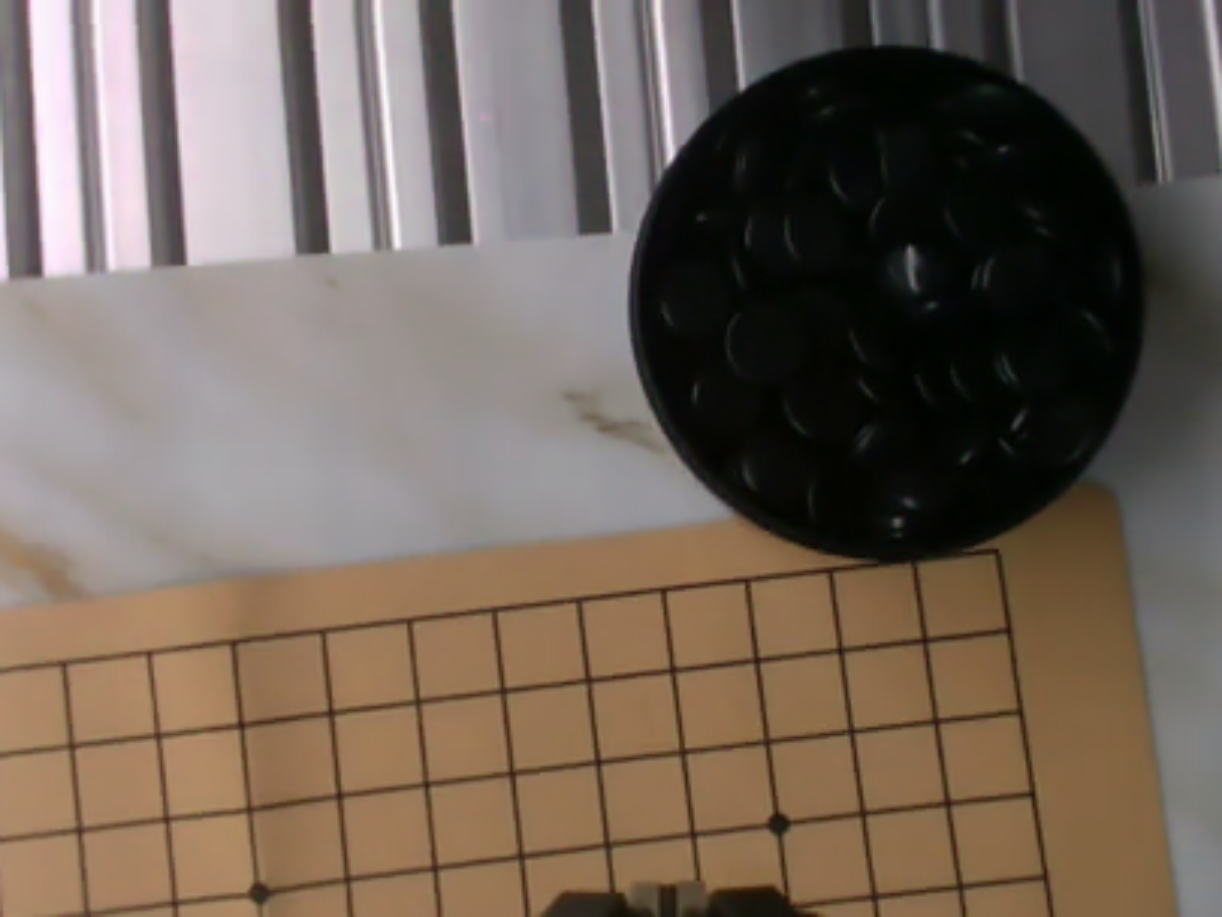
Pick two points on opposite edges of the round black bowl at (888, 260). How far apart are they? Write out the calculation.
True size ~ 12.8 cm
Opposite edges: (632, 304), (1139, 304)
Size in the image = 1139 - 632 = 507 px
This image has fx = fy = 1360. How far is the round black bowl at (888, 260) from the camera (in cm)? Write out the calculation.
Depth = focal length * true size / size in the image = 1360 * 12.8 / 507 = 34.3 cm
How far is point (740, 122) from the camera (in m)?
0.348
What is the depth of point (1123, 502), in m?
0.387
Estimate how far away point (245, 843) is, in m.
0.372
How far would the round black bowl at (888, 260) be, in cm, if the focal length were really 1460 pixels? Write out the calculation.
Depth = focal length * true size / size in the image = 1460 * 12.8 / 507 = 36.9 cm
